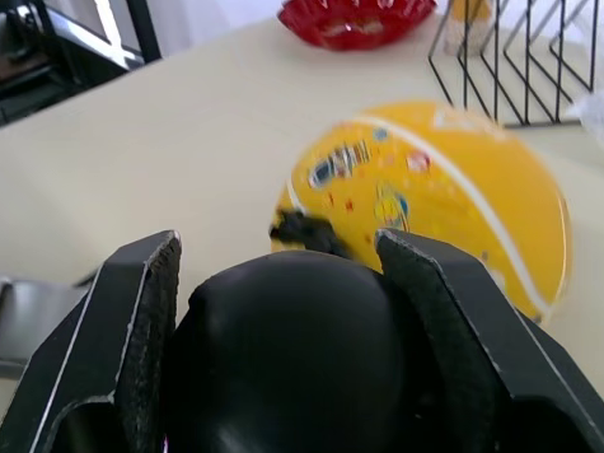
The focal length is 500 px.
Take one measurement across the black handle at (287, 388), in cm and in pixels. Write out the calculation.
True size: about 4.0 cm
Edge pixels: (165, 388), (430, 388)
Size in the image = 430 - 165 = 265 px
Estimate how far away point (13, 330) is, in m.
0.30
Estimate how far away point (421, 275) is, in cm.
7.8
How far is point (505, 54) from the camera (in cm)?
62.9
